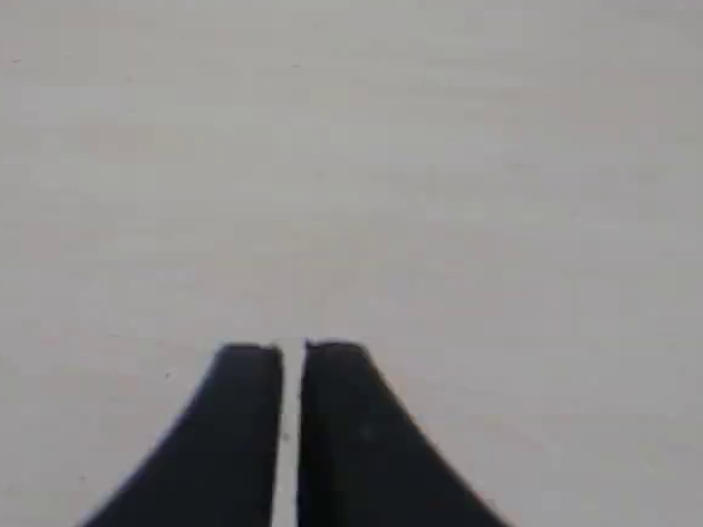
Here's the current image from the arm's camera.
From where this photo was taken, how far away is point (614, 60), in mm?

575 millimetres

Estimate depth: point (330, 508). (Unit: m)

0.090 metres

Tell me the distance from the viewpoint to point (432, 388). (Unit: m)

0.370 metres

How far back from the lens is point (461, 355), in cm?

38.5 centimetres

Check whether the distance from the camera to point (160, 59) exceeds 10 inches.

Yes

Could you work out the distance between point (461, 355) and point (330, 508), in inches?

11.7 inches

